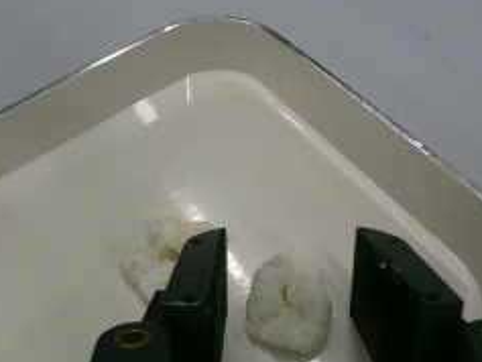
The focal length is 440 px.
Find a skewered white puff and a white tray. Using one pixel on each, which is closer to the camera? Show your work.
Skewered white puff: at (287, 306), depth ~ 10.8 cm
White tray: at (204, 129), depth ~ 15.3 cm
Comparison: 10.8 < 15.3
Closer to the camera: skewered white puff
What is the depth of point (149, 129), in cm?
15.6
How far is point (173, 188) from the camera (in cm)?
14.1
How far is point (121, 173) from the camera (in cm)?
14.6
